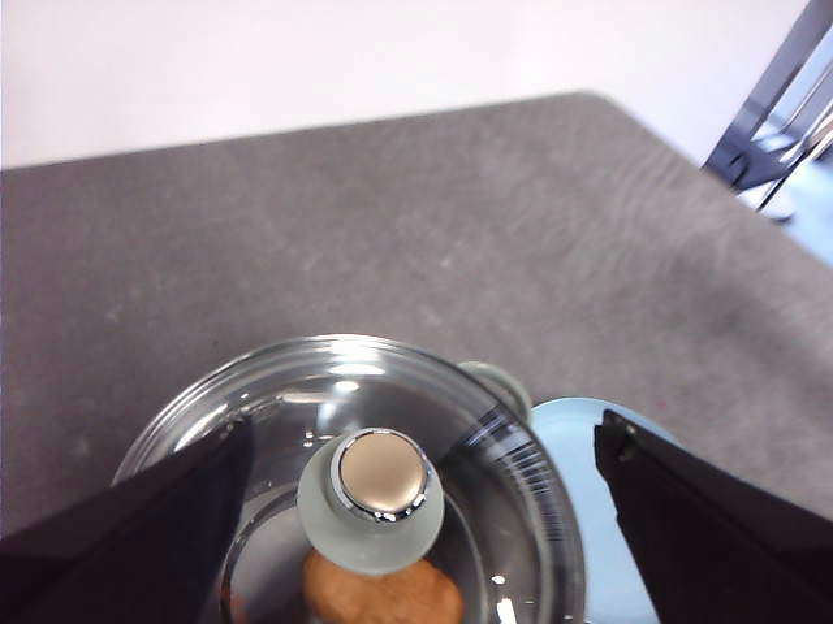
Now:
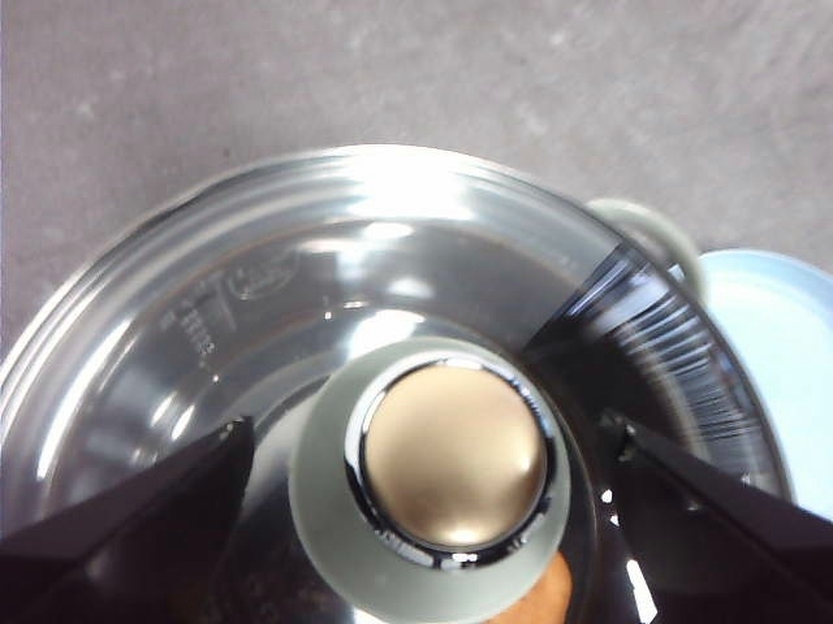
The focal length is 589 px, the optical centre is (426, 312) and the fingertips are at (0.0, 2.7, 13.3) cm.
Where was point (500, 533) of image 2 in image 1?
[404, 504]
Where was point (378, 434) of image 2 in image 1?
[346, 464]
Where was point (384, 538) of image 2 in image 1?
[351, 511]
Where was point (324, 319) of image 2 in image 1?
[305, 446]
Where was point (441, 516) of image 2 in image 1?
[378, 497]
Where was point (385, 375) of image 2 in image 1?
[348, 438]
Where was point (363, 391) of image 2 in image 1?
[338, 446]
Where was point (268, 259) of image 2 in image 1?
[271, 401]
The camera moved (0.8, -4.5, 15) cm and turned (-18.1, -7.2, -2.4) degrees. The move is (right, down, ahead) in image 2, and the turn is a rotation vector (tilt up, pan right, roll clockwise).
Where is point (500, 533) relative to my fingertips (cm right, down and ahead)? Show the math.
Same point in image 1: (404, 504)
Lens distortion: small
With the camera's turn undone = (404, 504) rotated by (18.1, 7.2, 2.4) degrees = (474, 312)
Parallax in y = 312 - 533 = -221 px
Pixels from centre = 312 - 312 = 0 px
Depth = (focal length · move down - pixels from centre · move ahead) / parallax = (589 · (-4.5) - 0 · 15) / (-221) = (-2650.5 - 0) / (-221) = -2650.5 / (-221) = 12.0 cm
Right of the camera = (x - centre x) · depth / focal length = (500 - 426) · 12.0 / 589 = 1.5 cm
Down from the camera = (y - centre y) · depth / focal length = (533 - 312) · 12.0 / 589 = 4.5 cm
Offset = (right, down, depth) - fingertips = (1.5, 4.5, 12.0) - (0.0, 2.7, 13.3) = (1.5, 1.8, -1.3) cm
Between the fingers? maybe
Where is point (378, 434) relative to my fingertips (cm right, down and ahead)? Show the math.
Same point in image 1: (346, 464)
Lens distortion: small
With the camera's turn undone = (346, 464) rotated by (18.1, 7.2, 2.4) degrees = (420, 272)
Parallax in y = 272 - 434 = -162 px
Pixels from centre = 272 - 312 = -40 px
Depth = (focal length · move down - pixels from centre · move ahead) / parallax = (589 · (-4.5) - (-40) · 15) / (-162) = (-2650.5 - (-600)) / (-162) = -2050.5 / (-162) = 12.7 cm
Right of the camera = (x - centre x) · depth / focal length = (378 - 426) · 12.7 / 589 = -1.0 cm
Down from the camera = (y - centre y) · depth / focal length = (434 - 312) · 12.7 / 589 = 2.6 cm
Offset = (right, down, depth) - fingertips = (-1.0, 2.6, 12.7) - (0.0, 2.7, 13.3) = (-1.0, -0.1, -0.6) cm
Between the fingers? yes
